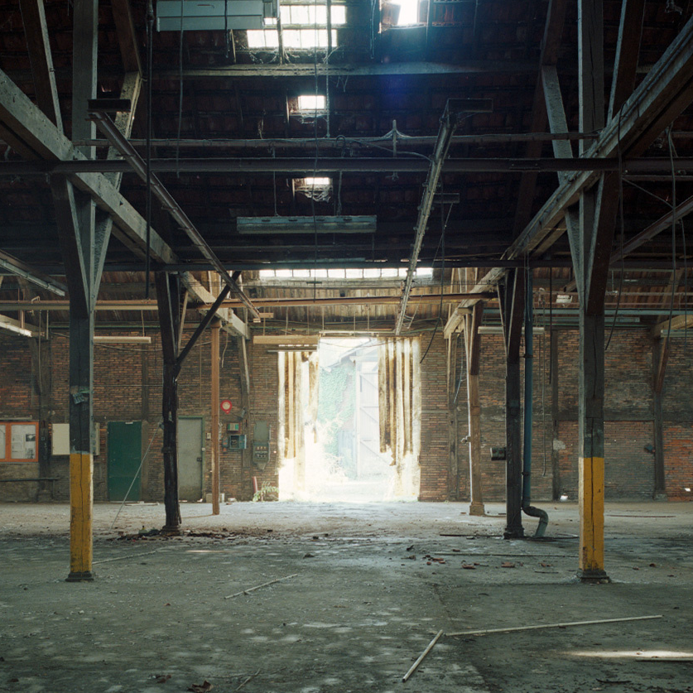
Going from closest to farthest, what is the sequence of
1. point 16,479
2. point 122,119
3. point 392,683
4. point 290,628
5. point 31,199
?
1. point 392,683
2. point 290,628
3. point 122,119
4. point 31,199
5. point 16,479

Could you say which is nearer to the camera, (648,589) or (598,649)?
(598,649)

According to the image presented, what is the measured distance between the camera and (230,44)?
9.22 m

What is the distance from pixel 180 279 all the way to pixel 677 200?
27.9 ft

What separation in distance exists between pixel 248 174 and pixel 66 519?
335 inches

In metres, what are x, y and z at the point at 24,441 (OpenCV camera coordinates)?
(-9.09, 2.70, 18.65)

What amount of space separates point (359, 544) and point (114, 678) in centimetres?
632

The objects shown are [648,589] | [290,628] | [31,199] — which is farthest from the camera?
[31,199]

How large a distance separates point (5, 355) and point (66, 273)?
13.4 m

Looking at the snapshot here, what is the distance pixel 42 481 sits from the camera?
18.5 metres

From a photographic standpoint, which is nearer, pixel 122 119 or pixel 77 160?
pixel 77 160

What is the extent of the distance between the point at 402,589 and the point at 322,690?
3.02m

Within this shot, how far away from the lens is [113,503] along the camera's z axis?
17.9m

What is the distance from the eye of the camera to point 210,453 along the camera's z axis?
740 inches

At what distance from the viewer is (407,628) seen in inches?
207

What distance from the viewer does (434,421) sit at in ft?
61.9

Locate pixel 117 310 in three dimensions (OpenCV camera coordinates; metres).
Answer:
(-6.22, -0.98, 18.03)

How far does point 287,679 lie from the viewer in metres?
4.06

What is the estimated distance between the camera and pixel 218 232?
11192 millimetres

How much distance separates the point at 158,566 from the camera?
8264 mm

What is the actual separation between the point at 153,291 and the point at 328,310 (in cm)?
509

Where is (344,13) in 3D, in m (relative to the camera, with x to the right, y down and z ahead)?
(-0.03, -4.38, 8.85)

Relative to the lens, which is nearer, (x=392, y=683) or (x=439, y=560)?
(x=392, y=683)
